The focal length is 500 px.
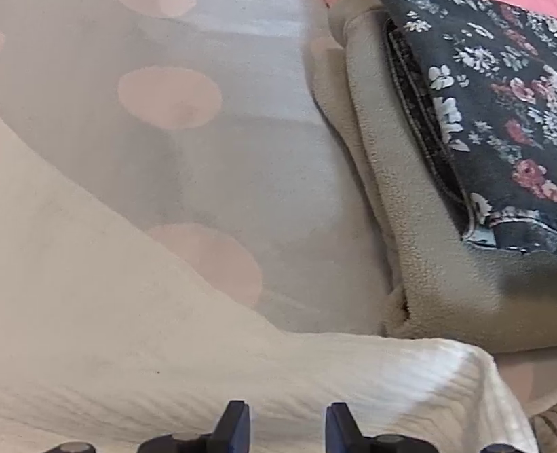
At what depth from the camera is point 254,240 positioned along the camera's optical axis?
28.1 cm

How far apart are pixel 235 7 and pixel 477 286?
342 mm

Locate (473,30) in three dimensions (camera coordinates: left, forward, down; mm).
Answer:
(-128, 309, -135)

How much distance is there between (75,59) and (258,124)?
0.147m

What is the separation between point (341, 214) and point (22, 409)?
0.691 ft

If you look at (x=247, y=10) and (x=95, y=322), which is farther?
(x=247, y=10)

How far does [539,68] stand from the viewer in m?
0.312

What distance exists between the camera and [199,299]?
249 mm

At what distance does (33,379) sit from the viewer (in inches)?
7.87

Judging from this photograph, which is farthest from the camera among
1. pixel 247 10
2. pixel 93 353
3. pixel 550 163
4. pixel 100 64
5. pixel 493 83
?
pixel 247 10

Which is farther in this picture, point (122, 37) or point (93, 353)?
point (122, 37)

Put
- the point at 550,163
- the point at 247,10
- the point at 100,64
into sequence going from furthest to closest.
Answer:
the point at 247,10 > the point at 100,64 > the point at 550,163

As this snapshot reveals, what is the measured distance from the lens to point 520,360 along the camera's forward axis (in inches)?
10.85

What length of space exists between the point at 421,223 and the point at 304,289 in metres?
0.071

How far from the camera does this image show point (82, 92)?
0.323 m

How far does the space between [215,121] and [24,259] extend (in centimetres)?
15.7

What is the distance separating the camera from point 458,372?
0.170 meters

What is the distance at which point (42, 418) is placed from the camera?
190mm

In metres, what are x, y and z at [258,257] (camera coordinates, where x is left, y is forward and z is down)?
(0.011, 0.275, 0.016)

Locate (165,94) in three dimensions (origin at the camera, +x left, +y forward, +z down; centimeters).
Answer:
(7.8, 34.0, -9.2)

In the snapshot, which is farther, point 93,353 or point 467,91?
point 467,91

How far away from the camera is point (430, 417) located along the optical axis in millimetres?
167

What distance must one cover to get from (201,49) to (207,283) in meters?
0.216
